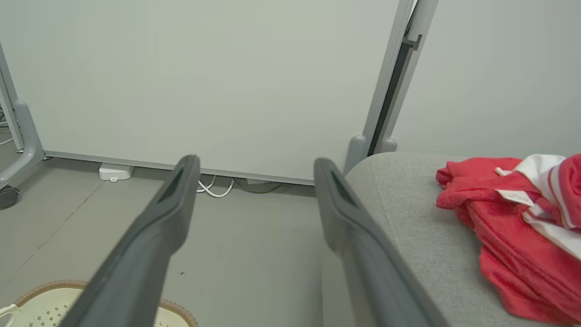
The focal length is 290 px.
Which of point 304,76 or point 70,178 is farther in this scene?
point 70,178

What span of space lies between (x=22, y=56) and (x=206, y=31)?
496 millimetres

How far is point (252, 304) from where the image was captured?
595 millimetres

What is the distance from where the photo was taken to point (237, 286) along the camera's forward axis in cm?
62.3

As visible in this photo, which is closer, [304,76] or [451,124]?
[304,76]

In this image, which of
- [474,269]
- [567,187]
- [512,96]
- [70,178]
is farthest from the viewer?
[70,178]

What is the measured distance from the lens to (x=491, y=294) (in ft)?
0.88

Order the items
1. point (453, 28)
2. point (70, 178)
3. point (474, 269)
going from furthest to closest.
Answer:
point (70, 178), point (453, 28), point (474, 269)

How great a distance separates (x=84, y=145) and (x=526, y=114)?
1.17 meters

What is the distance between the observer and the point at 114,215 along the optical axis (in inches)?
28.63

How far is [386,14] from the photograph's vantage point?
61.1cm

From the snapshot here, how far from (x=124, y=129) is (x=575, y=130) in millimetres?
1159

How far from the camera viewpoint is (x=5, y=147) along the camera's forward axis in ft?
2.94

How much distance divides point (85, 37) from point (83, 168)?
0.44 meters

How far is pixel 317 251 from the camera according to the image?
0.73 m

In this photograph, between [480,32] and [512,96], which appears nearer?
[480,32]

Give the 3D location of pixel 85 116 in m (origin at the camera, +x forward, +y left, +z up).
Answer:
(0.732, 0.568, 0.131)

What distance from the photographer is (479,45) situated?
2.102ft

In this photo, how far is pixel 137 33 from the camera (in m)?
0.62

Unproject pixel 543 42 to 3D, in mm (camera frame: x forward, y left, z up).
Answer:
(632, -536, 257)

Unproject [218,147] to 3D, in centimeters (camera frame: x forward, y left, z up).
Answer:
(78.7, 20.1, 4.4)

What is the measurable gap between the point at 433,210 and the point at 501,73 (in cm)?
50.2

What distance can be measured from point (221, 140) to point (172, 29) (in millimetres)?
298
